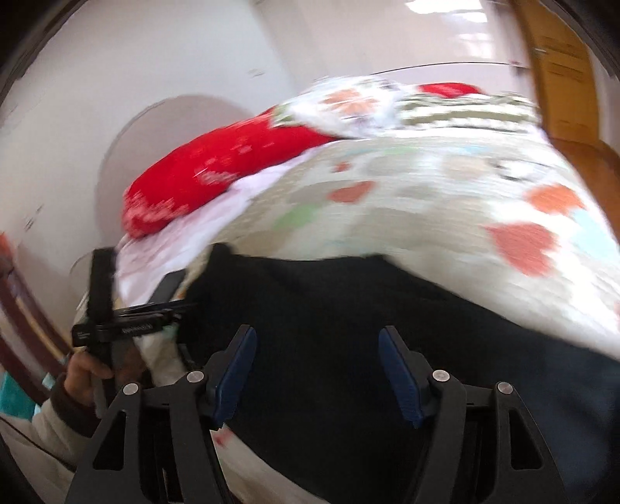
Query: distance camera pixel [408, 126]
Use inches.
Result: 22.6 in
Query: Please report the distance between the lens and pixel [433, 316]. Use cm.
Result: 18.2 cm
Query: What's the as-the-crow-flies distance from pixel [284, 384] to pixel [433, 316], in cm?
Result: 13.7 cm
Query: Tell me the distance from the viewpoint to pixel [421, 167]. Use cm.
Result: 39.5 cm
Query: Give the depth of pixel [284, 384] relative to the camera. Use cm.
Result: 18.1 cm
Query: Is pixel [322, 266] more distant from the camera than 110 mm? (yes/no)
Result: Yes
